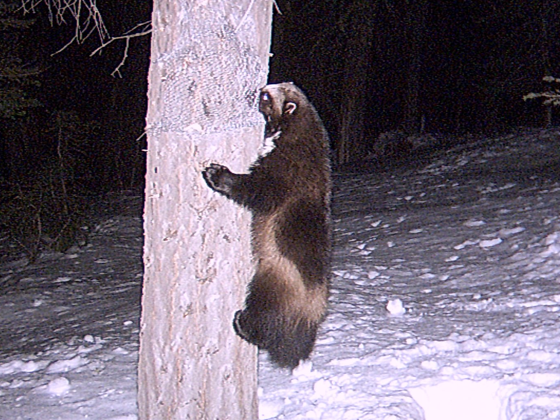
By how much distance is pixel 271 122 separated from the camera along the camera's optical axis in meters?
4.94

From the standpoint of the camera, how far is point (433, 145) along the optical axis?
20.1 metres

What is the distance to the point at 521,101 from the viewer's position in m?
27.7

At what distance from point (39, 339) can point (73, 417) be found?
2.76 m

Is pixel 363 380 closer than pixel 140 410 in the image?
No

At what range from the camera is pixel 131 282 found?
387 inches

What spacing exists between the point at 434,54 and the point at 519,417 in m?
29.4

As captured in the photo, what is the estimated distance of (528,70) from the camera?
1988 cm

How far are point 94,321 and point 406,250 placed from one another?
395cm

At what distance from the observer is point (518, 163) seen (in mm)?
13881

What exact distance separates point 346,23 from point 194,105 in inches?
646

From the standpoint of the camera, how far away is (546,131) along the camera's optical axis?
16867 mm

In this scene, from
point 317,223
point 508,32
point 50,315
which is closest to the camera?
point 317,223

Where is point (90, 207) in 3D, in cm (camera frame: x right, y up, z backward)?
(-446, 5, -1619)

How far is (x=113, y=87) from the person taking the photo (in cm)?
2321

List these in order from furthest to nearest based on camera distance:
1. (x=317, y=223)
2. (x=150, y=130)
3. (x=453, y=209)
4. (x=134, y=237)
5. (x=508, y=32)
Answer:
(x=508, y=32), (x=134, y=237), (x=453, y=209), (x=317, y=223), (x=150, y=130)

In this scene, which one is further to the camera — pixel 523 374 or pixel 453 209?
pixel 453 209

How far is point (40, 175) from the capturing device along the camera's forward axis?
11.7 m

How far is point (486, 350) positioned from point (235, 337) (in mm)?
2511

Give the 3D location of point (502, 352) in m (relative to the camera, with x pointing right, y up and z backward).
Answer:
(1.68, -1.08, -5.35)

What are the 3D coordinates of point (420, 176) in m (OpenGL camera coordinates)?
(2.87, 0.68, -14.61)

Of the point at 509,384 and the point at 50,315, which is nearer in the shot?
the point at 509,384

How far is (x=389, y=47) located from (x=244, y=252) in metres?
26.8
